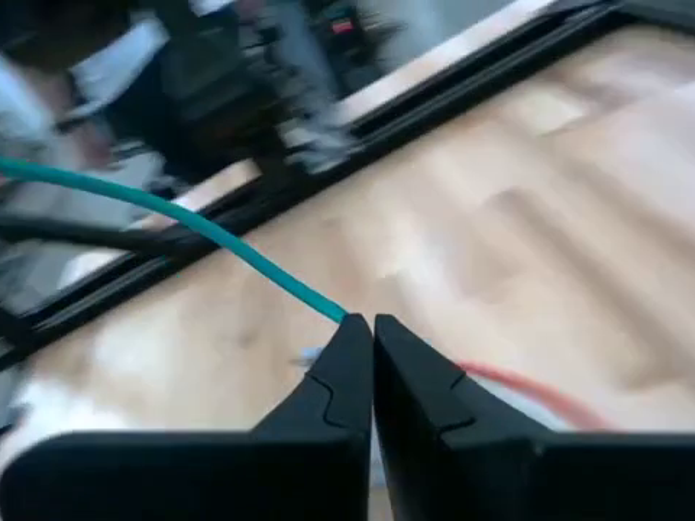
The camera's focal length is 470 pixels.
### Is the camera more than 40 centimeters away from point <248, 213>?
yes

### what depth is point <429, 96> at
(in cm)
From where the picture was taken, point <429, 96> is about 50.3 centimeters away.

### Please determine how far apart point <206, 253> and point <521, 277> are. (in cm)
Point <521, 277> lies at a distance from point <206, 253> of about 33.4 centimeters.

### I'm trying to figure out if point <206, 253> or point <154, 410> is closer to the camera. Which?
Between point <206, 253> and point <154, 410>, the one more in the foreground is point <154, 410>.

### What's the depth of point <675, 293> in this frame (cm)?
The camera sees point <675, 293> at a depth of 25.9 centimeters.

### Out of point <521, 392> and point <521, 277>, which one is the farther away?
Of point <521, 392> and point <521, 277>, the one sitting further away is point <521, 277>.

